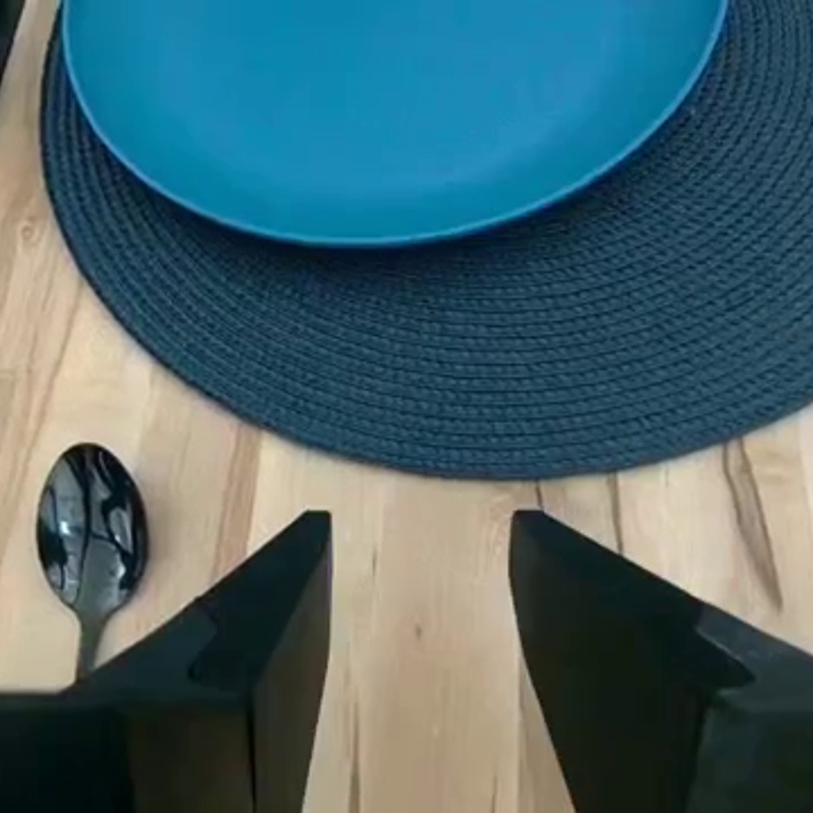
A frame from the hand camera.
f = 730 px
<question>Does the charger have to be shifted right or left in the frame to come in line with the gripper?</question>
<answer>left</answer>
<question>Left or right: which way does the charger travel to reach the plate @ (391, 93) in this shot?</question>
<answer>left</answer>
<question>Will moving the gripper forward by 42 cm overshoot the plate @ (391, 93) at the fingertips? Reply YES or NO.</question>
<answer>YES</answer>
<question>Along the gripper's pointing axis, does a displacement of 6.8 cm bring the fingertips beyond the plane level with the charger? Reply YES or NO.</question>
<answer>NO</answer>
<question>With respect to the picture, does the plate @ (391, 93) head down or up to reach the charger?</question>
<answer>down</answer>
